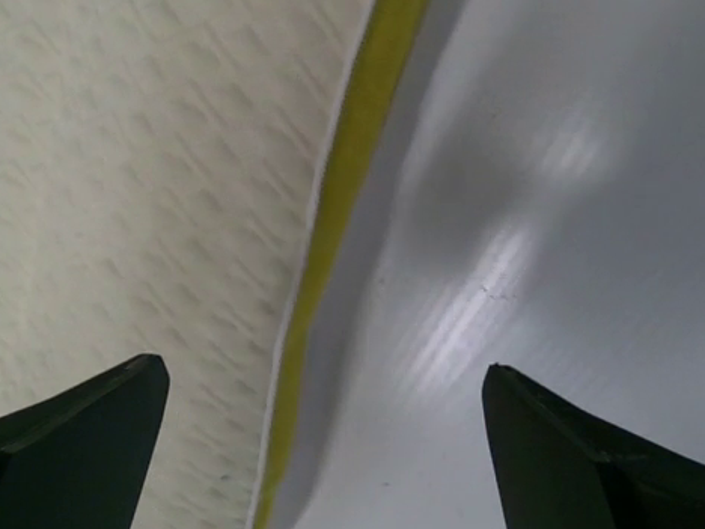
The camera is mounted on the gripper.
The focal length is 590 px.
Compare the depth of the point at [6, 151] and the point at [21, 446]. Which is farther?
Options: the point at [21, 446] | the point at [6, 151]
the point at [6, 151]
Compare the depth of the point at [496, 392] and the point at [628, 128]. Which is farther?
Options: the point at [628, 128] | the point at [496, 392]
the point at [628, 128]
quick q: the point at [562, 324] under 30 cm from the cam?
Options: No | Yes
Yes
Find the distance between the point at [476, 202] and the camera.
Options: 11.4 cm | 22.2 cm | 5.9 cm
22.2 cm
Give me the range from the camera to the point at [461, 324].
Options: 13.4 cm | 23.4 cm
23.4 cm
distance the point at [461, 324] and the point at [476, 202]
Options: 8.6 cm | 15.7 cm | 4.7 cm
4.7 cm
